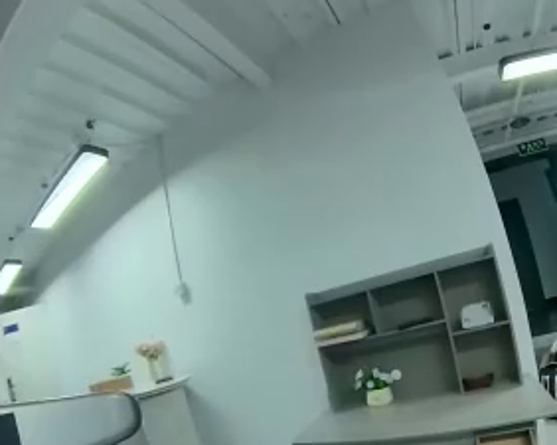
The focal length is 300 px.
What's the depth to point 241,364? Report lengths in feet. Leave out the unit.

5.4

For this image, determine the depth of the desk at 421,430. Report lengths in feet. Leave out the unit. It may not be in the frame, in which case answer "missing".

2.4

